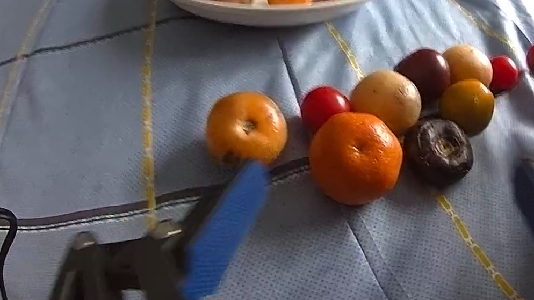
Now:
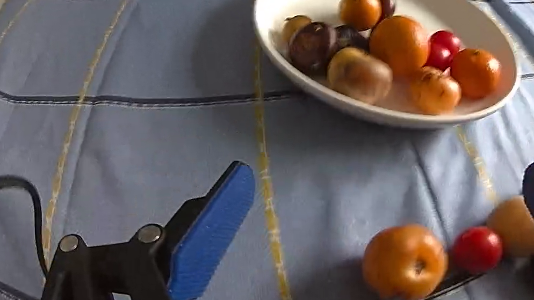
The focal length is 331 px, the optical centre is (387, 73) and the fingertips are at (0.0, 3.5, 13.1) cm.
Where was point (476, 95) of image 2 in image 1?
out of view
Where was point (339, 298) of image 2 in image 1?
[192, 174]
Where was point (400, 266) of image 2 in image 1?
[228, 124]
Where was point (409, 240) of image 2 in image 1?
[239, 102]
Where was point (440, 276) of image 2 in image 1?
[281, 140]
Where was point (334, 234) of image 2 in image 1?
[197, 120]
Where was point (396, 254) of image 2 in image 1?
[225, 114]
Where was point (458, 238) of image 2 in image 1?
[303, 104]
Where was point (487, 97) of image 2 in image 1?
out of view
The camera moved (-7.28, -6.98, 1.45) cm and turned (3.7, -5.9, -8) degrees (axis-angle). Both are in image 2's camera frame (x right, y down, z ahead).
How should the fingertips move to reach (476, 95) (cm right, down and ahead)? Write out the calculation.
In image 1: out of view, so can't triangulate
Depth ~ 27.3 cm
Right of the camera ~ 7.5 cm
Down from the camera ~ 1.9 cm
Offset = (right, down, depth) - fingertips = (7.5, 1.9, 27.3) - (0.0, 3.5, 13.1) = (7.5, -1.6, 14.2) cm
Between the fingers? no
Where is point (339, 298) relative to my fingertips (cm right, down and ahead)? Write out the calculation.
In image 1: (192, 174)
Lens distortion: too large to triangulate
Depth ~ 14.7 cm
Right of the camera ~ -2.6 cm
Down from the camera ~ 12.2 cm
Offset = (right, down, depth) - fingertips = (-2.6, 12.2, 14.7) - (0.0, 3.5, 13.1) = (-2.6, 8.7, 1.6) cm
Between the fingers? no
